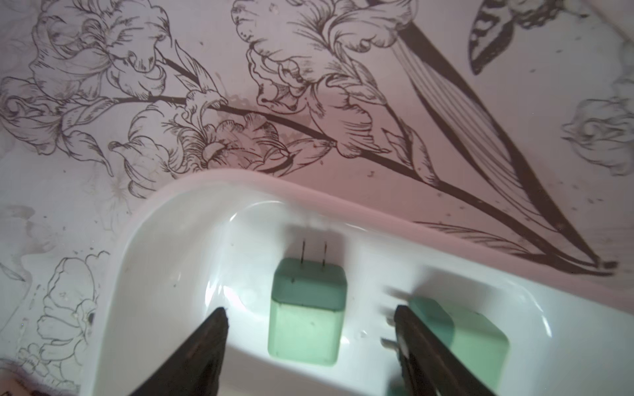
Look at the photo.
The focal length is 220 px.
From where the picture was taken, the surface at [437, 210] is about 0.141 meters away.
As the crow flies, the surface at [479, 48] to the surface at [308, 79] is 0.103 meters.
From the lens, the surface at [512, 67] is about 0.132 meters away.
The surface at [308, 79] is at a depth of 0.137 meters.
The surface at [556, 86] has a depth from the camera of 0.132 meters.
In camera coordinates, the surface at [479, 48] has a depth of 0.132 meters.
The Euclidean distance from the surface at [488, 226] to the surface at [478, 275] measures 0.030 meters.
